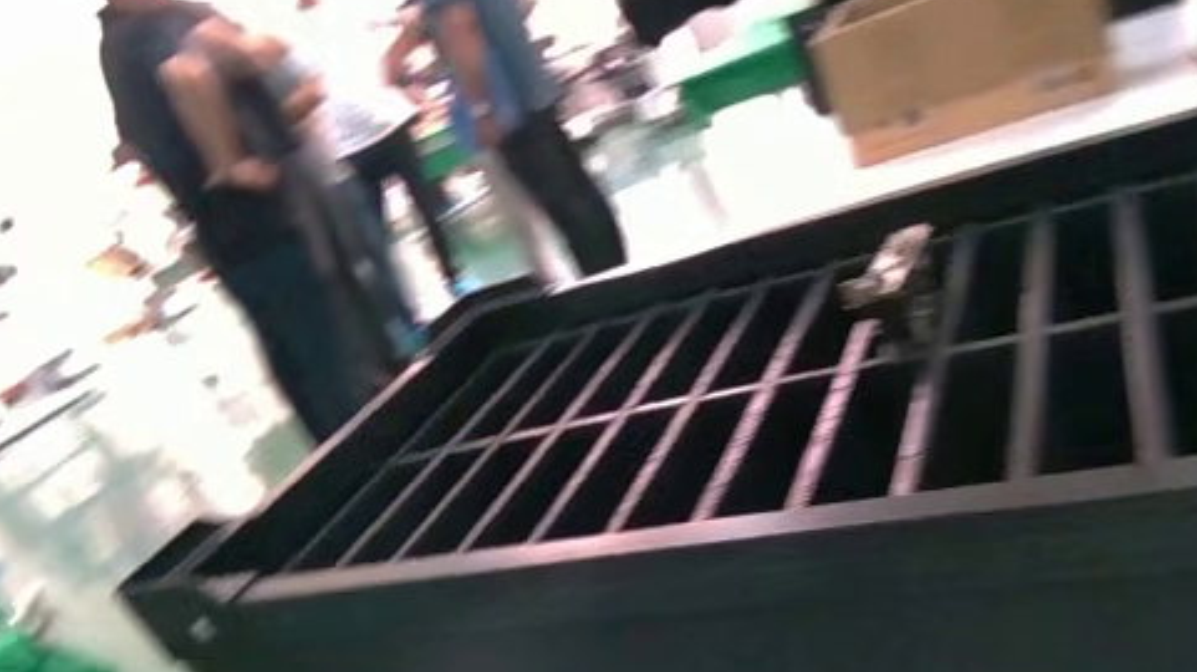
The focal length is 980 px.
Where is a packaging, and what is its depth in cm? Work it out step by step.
Pixel: (971, 46)
Endpoints: (828, 94), (1106, 1)
Apparent span = √((1106 - 828)² + (94 - 1)²) = 293 px
True span ≈ 30.9 cm
Distance from the camera = focal length × true span / apparent span = 980 × 30.9 / 293 = 103.4 cm
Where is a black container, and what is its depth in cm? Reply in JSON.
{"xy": [673, 566], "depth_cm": 29.3}
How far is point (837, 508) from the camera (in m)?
0.272
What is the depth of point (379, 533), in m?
0.480
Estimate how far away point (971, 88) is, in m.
1.112
